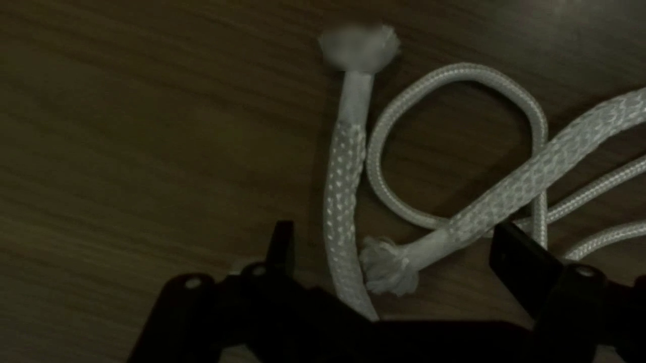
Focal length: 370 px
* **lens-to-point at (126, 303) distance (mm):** 180
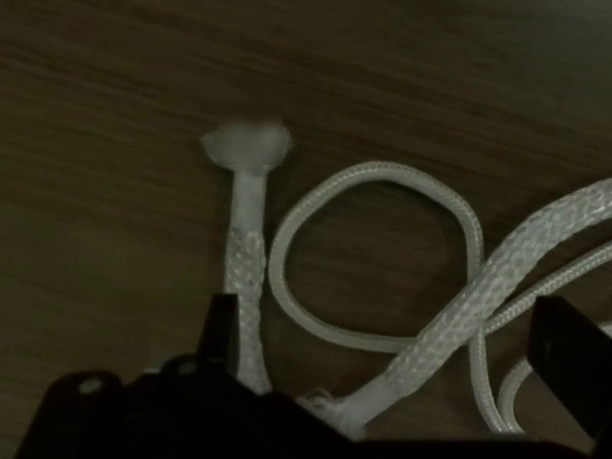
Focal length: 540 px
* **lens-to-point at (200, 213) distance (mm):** 198
